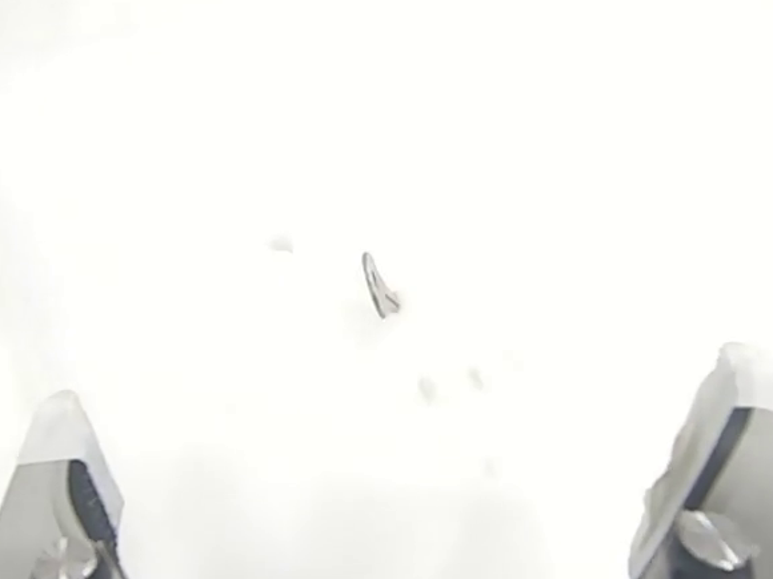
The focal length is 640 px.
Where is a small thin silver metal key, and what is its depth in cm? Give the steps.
Location: (381, 286)
Edges: (364, 251), (392, 315)
Apparent size = sqrt((392 - 364)^2 + (315 - 251)^2) = 70 px
Real size: about 2.3 cm
Depth = focal length * real size / apparent size = 640 * 2.3 / 70 = 21.0 cm
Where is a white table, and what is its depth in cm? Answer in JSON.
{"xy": [569, 24], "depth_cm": 27.1}
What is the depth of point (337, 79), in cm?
23.4
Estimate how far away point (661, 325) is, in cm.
22.4
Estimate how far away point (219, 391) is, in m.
0.18
